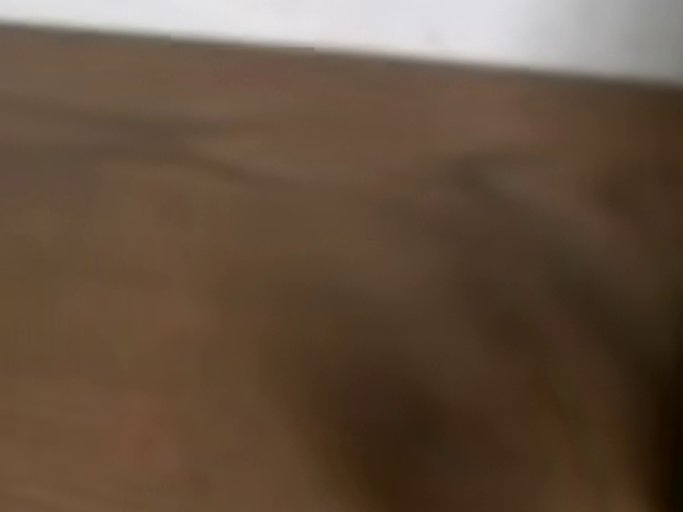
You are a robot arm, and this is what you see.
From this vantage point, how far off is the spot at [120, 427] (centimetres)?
37.6
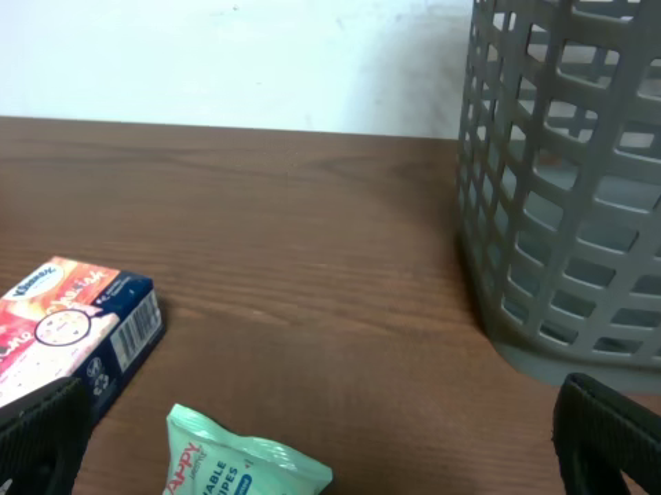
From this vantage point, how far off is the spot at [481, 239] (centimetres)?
31.0
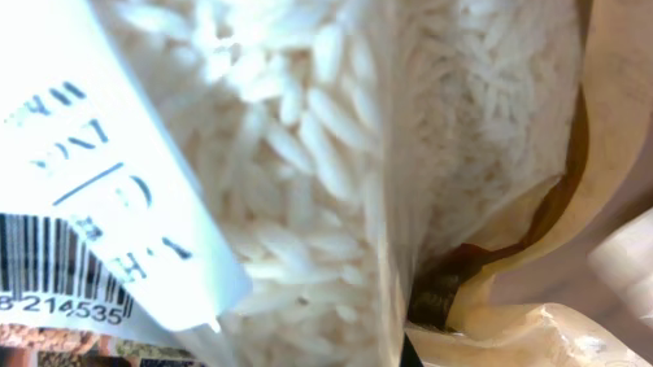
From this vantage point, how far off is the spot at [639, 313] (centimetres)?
26.5
